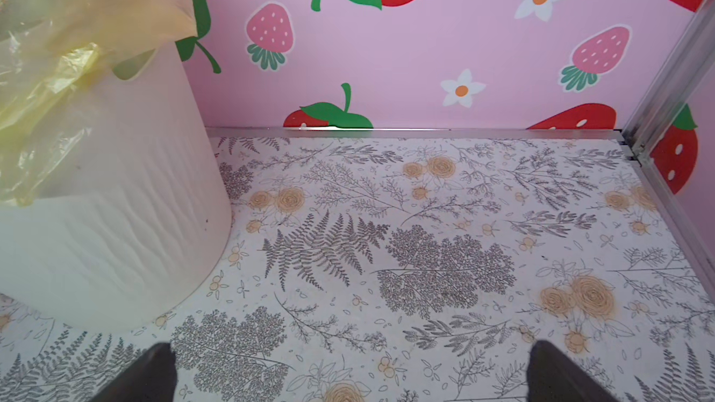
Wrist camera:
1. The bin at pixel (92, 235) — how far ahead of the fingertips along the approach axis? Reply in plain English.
Along the tool axis, the bin at pixel (92, 235) sits beyond the tool tip by 164 mm.
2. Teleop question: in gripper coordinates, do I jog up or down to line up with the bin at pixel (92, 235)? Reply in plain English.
In the end effector's frame, pointing straight at the bin at pixel (92, 235) requires the gripper to move down.
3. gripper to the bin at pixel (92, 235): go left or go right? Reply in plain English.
The bin at pixel (92, 235) lies to the gripper's left.
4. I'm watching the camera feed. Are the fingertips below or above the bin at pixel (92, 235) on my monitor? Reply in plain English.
The fingertips appear below the bin at pixel (92, 235) in the image.
